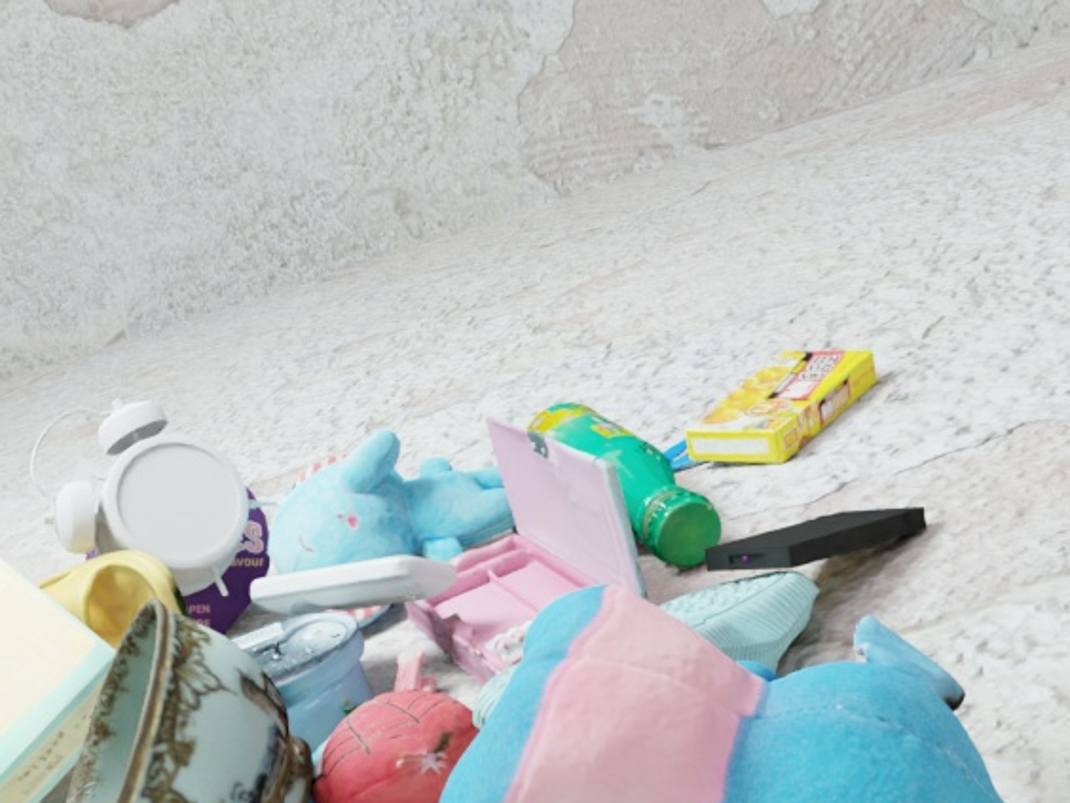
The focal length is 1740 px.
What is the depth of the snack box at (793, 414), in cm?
123.2
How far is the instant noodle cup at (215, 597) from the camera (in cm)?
127.6
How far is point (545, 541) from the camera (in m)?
0.952
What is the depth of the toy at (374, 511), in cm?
117.7
